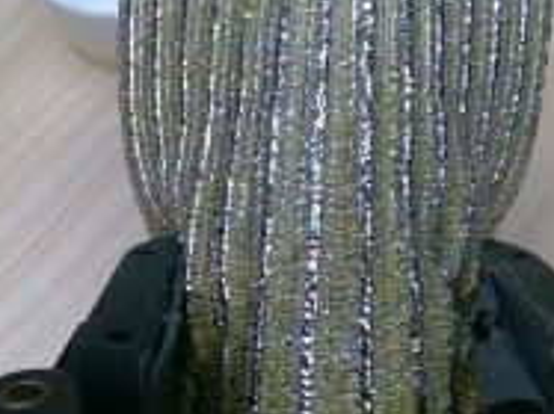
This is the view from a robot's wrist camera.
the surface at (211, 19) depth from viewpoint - 9.2 centimetres
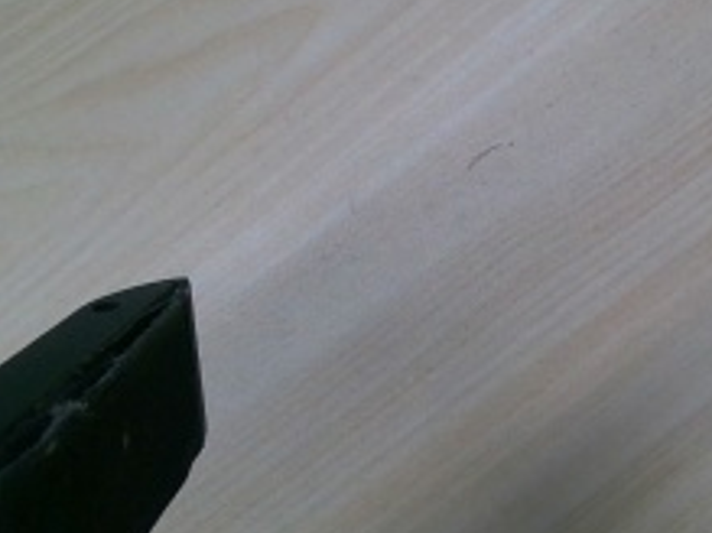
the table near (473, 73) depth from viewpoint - 17.0 centimetres
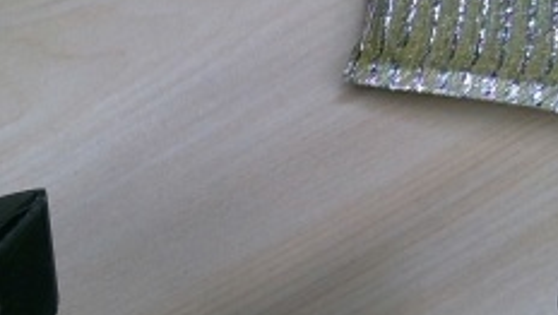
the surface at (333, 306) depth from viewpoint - 13.9 centimetres
